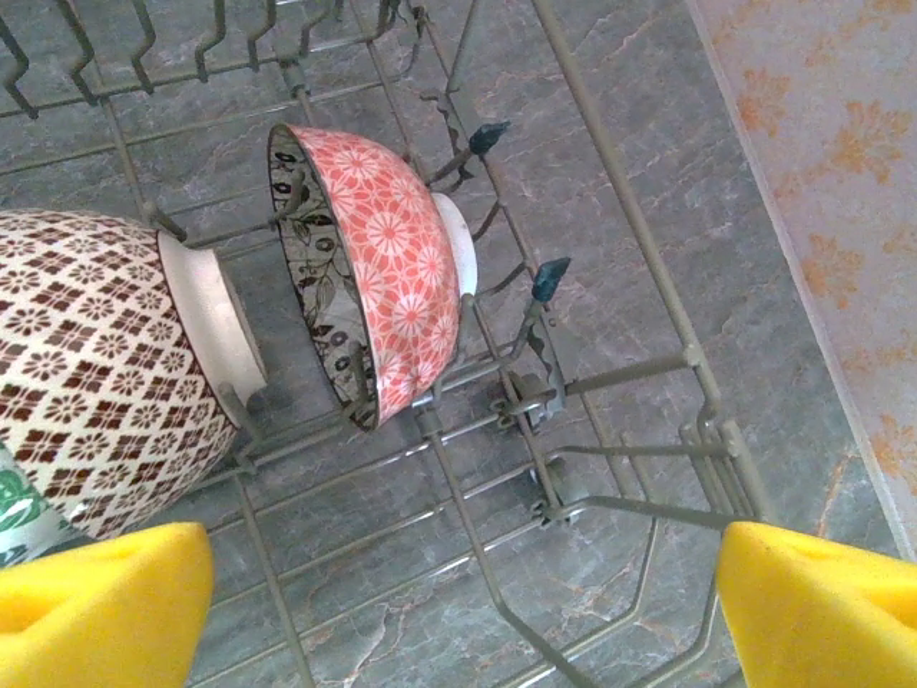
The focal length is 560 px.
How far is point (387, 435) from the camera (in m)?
0.295
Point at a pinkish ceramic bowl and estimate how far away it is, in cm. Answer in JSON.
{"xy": [370, 261], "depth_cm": 16.5}
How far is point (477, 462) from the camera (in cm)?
30.2
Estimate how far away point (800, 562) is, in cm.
7.5
